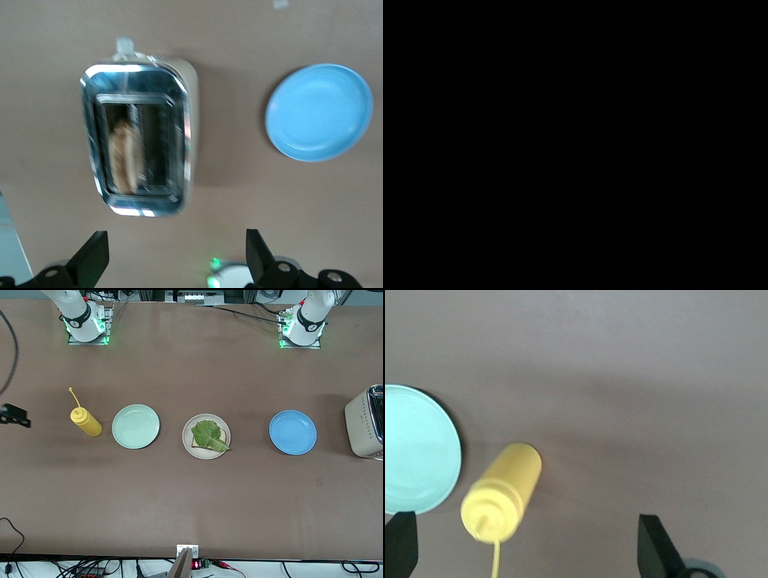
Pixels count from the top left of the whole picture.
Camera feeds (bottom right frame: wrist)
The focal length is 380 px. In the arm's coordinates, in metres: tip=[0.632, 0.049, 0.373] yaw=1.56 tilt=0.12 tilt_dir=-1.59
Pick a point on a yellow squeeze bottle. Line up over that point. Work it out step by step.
Yellow squeeze bottle: pixel (501, 490)
Going straight down, the gripper lands at: (576, 398)
Error right in the picture ~ -0.070 m
Error up in the picture ~ -0.075 m
Picture right, in the arm's axes = (cos(yaw), sin(yaw)) = (cos(1.56), sin(1.56)) = (0.011, 1.000)
Picture up, in the arm's axes = (-sin(yaw), cos(yaw)) = (-1.000, 0.011)
Move = error right * picture right + error up * picture up = -0.070 * (0.011, 1.000) + (-0.075) * (-1.000, 0.011) = (0.074, -0.071) m
Goal = tip + move = (0.632, 0.049) + (0.074, -0.071) = (0.706, -0.022) m
Length of the move = sqrt(0.074**2 + (-0.071)**2) = 0.103 m
Lined up already (within 0.02 m)? 0.103 >= 0.02, so no
